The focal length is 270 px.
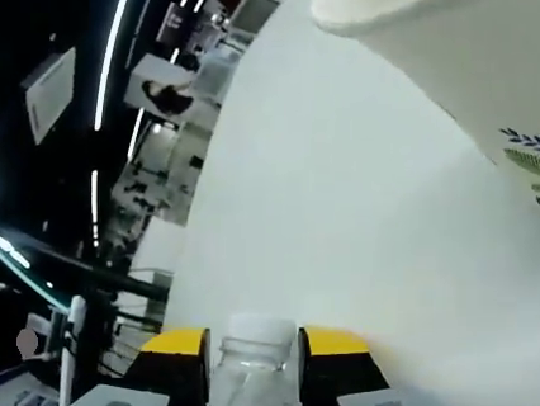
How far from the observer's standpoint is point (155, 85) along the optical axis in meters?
2.91

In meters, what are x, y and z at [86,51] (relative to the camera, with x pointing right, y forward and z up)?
(-2.584, 2.740, 2.225)

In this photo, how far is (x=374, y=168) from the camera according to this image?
133 millimetres

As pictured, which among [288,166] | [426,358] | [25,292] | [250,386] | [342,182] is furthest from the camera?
[25,292]

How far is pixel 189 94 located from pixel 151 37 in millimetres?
2902

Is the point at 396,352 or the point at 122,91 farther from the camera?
the point at 122,91

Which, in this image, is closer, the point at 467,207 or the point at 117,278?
the point at 467,207

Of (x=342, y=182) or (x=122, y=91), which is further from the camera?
(x=122, y=91)

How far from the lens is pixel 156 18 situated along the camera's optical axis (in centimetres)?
410.8

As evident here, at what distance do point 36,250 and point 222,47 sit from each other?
3210 millimetres

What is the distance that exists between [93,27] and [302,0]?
384.9 centimetres

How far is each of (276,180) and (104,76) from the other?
16.457 feet

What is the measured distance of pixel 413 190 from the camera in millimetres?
105

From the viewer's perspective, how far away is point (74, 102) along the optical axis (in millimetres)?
3141

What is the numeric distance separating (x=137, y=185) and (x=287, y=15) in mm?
4977

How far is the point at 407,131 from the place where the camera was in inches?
4.67

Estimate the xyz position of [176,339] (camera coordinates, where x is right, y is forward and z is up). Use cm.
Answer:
(-3.4, 8.7, -5.1)

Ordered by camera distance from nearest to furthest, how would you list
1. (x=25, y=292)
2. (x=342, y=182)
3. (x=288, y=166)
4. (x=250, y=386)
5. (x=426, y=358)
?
(x=426, y=358), (x=250, y=386), (x=342, y=182), (x=288, y=166), (x=25, y=292)

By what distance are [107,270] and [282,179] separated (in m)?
0.43

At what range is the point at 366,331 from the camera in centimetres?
9.8

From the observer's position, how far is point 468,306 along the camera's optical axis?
6.5 centimetres

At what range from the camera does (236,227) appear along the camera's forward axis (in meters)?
0.27

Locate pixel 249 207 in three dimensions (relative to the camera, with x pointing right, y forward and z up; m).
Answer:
(-0.020, 0.265, -0.004)
